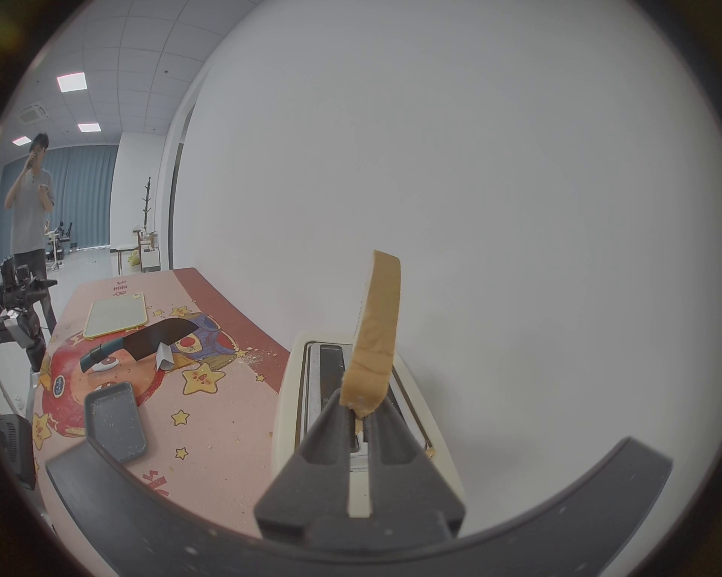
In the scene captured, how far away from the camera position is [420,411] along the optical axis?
0.156 meters

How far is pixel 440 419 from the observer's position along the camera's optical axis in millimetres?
255

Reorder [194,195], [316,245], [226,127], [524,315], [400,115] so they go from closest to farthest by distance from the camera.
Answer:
[524,315]
[400,115]
[316,245]
[226,127]
[194,195]

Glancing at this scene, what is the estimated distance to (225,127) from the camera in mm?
484

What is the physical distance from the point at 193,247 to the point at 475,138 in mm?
1126

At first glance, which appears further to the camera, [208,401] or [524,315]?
[208,401]

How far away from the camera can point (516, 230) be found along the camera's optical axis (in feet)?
0.584

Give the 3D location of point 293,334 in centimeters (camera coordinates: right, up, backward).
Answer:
(-14.4, -10.3, -40.5)

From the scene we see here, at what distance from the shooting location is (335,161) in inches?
11.52

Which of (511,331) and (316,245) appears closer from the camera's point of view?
(511,331)

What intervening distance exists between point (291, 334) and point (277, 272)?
0.457 feet

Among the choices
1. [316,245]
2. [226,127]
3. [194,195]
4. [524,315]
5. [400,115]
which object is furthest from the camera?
[194,195]

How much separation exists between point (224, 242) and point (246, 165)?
10.14 inches

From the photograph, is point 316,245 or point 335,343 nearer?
point 335,343

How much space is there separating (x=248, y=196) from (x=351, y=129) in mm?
337

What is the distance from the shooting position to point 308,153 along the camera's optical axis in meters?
0.321

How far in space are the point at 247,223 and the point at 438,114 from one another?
48.7 centimetres

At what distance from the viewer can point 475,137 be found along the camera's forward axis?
18.1 cm

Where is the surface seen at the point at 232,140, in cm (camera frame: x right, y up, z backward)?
(-40.9, 47.1, -46.3)

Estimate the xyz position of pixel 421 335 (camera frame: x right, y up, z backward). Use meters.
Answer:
(0.083, -0.065, -0.255)

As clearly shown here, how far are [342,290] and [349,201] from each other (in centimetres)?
14.2

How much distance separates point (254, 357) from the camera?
0.384 metres

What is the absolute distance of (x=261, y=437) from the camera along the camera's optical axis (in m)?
0.224
